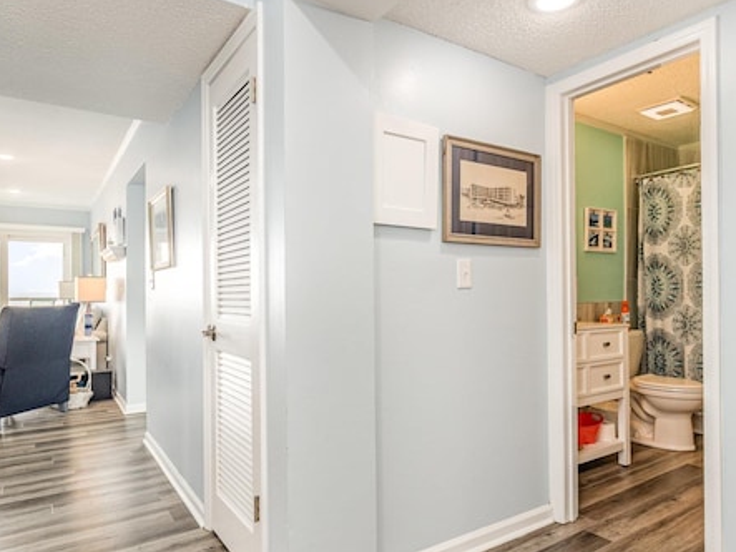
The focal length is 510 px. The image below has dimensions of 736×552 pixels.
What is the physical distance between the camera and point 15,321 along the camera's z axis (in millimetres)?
3868

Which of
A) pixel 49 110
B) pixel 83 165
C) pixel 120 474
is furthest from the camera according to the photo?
pixel 83 165

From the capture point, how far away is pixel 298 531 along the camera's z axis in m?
1.59

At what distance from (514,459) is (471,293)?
2.64 ft

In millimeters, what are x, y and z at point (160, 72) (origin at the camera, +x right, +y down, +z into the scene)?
(-962, -942, 2430)

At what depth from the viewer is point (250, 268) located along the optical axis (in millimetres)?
1929

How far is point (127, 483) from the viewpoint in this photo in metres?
2.99

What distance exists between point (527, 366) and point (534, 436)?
0.34 m

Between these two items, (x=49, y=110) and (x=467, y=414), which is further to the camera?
(x=49, y=110)

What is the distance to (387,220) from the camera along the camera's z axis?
1.89m

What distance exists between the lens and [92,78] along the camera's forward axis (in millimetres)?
2454

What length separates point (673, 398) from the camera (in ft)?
10.8

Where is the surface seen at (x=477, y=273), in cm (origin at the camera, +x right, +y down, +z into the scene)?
(48, -1, 217)

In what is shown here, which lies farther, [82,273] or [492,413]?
[82,273]

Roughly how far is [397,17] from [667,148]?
11.2 ft

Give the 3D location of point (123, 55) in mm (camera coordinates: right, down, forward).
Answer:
(-1030, -927, 2220)

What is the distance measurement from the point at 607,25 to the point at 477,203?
841mm

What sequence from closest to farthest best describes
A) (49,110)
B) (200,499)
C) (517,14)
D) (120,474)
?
(517,14) → (200,499) → (120,474) → (49,110)

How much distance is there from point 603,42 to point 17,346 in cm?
433

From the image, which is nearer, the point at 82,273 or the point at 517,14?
the point at 517,14

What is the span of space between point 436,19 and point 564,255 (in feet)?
3.88

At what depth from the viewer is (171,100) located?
2.81 m

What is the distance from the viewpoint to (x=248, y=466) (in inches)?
76.7
